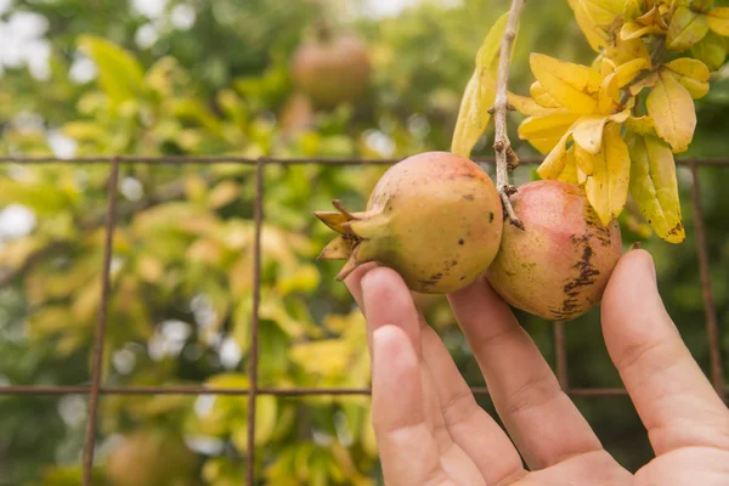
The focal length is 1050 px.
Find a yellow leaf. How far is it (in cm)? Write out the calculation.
Pixel: (656, 186)
Opposite edges: (640, 135), (672, 242)
Size in pixels = sqrt((672 - 640)^2 + (242 - 135)^2) = 112 px
Physical size: about 3.7 cm
Depth = focal length * physical size / size in pixels = 1050 * 3.7 / 112 = 34.7 cm
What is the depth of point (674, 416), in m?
0.33
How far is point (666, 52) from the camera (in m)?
0.37
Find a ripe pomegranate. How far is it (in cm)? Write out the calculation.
Pixel: (424, 222)
Opposite edges: (322, 252), (499, 208)
Size in pixels = sqrt((499 - 322)^2 + (252 - 208)^2) = 182 px
Physical size: about 5.7 cm
Depth = focal length * physical size / size in pixels = 1050 * 5.7 / 182 = 32.9 cm
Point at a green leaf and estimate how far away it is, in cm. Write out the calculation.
Pixel: (479, 92)
Opposite edges: (461, 156), (502, 15)
Size in pixels = sqrt((502 - 461)^2 + (156 - 15)^2) = 147 px
Physical size: about 5.1 cm
Depth = focal length * physical size / size in pixels = 1050 * 5.1 / 147 = 36.4 cm
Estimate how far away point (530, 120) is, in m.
0.36
